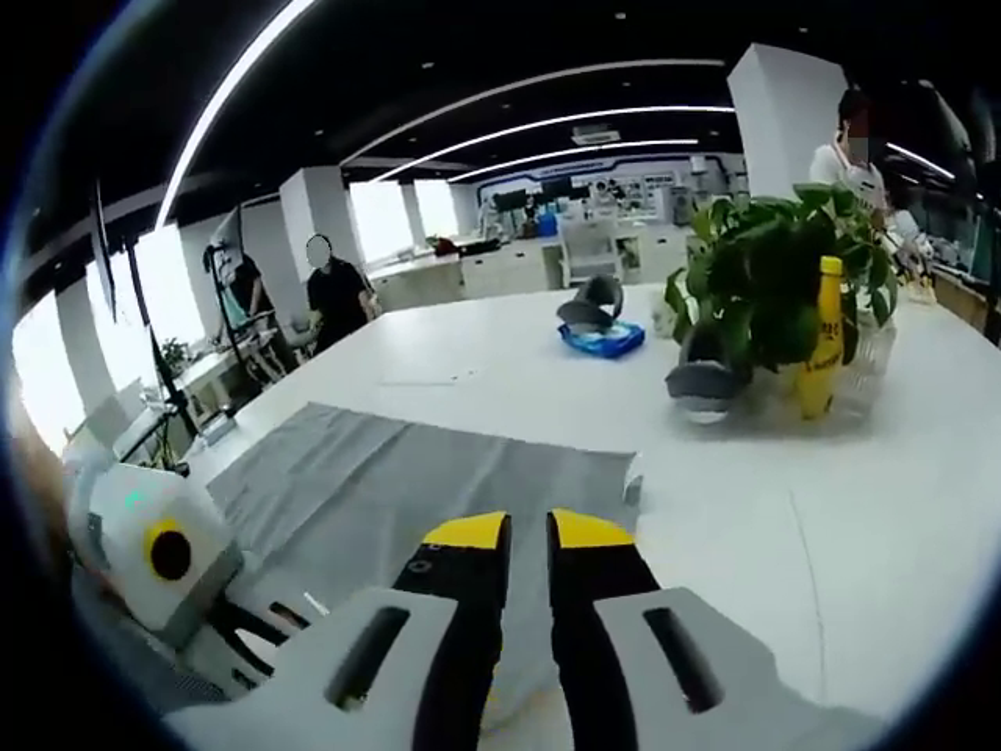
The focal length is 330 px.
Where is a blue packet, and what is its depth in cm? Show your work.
Location: (623, 337)
Opposite edges: (567, 343), (644, 338)
Apparent size = √((644 − 567)² + (343 − 338)²) = 77 px
Physical size ≈ 15.0 cm
Depth = focal length × physical size ÷ apparent size = 330 × 15.0 ÷ 77 = 64.3 cm
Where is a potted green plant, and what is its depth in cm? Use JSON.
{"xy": [748, 285], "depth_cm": 31.1}
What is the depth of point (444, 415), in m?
0.51
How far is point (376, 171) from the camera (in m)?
4.66
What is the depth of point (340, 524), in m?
0.32
